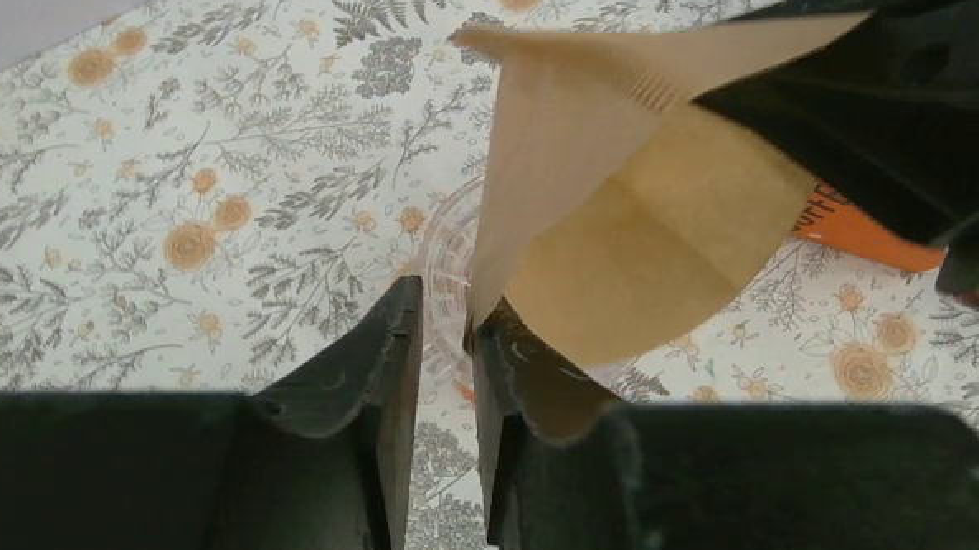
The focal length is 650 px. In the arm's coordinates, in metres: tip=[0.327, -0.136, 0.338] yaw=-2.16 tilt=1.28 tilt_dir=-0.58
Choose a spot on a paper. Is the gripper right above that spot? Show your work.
Paper: pixel (636, 208)
Going straight down, the gripper lands at: (457, 427)
Gap right in the picture ≈ 0.050 m
Gap up in the picture ≈ 0.029 m
Picture right, in the arm's axes = (cos(yaw), sin(yaw)) = (cos(-2.16), sin(-2.16)) = (-0.556, -0.831)
Picture up, in the arm's axes = (-sin(yaw), cos(yaw)) = (0.831, -0.556)
Move = gap right × picture right + gap up × picture up = 0.050 × (-0.556, -0.831) + 0.029 × (0.831, -0.556) = (-0.004, -0.058) m
New position = tip + move = (0.327, -0.136) + (-0.004, -0.058) = (0.323, -0.194) m
Distance to move = √((-0.004)² + (-0.058)²) = 0.058 m
Lined up (within 0.02 m)? 0.058 ≥ 0.02, so no
